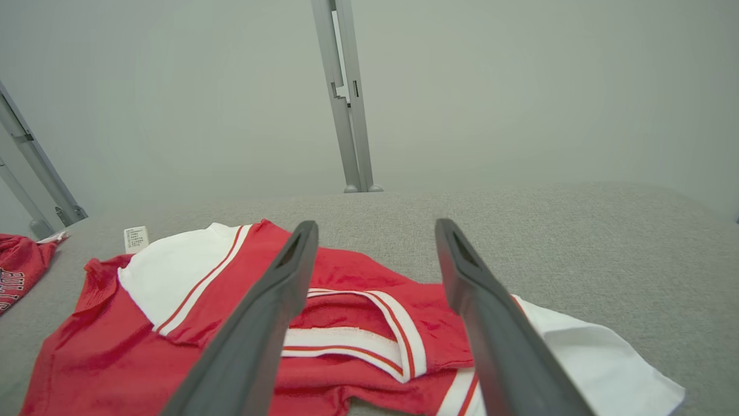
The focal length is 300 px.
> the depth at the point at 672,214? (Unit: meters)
Approximately 0.341 meters
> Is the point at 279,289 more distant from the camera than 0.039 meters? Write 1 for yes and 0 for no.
1
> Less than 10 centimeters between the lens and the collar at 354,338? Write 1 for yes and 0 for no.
0
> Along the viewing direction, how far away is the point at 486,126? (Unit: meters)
Approximately 0.660 meters
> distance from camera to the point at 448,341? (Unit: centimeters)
Approximately 20.6 centimeters
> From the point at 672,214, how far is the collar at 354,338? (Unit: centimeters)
Approximately 39.8 centimeters
